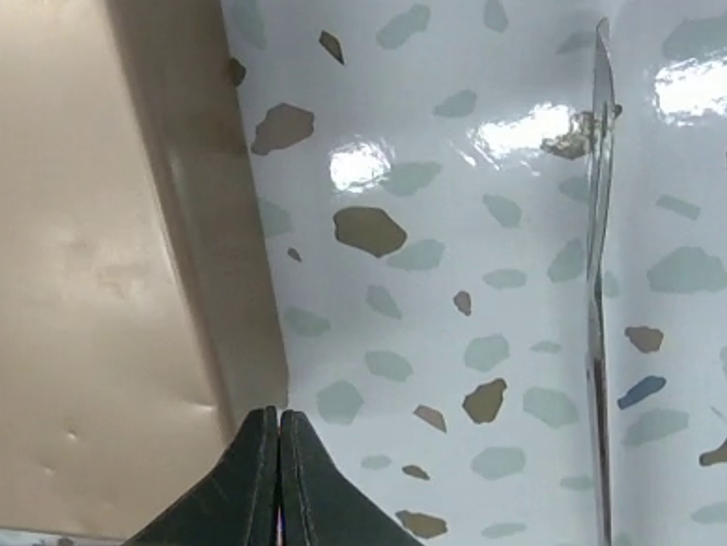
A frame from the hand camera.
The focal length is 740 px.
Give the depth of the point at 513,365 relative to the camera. 23.2 centimetres
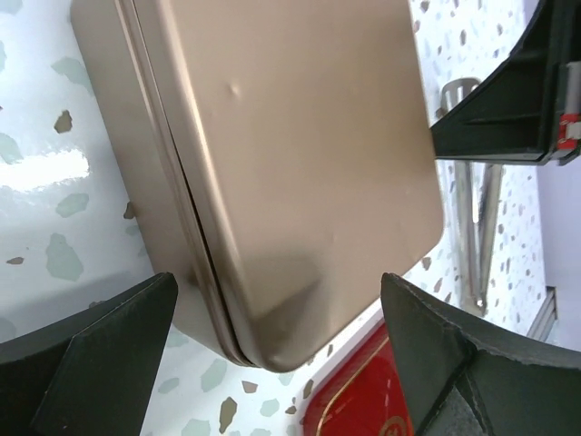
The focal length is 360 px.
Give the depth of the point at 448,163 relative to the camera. 39.9 centimetres
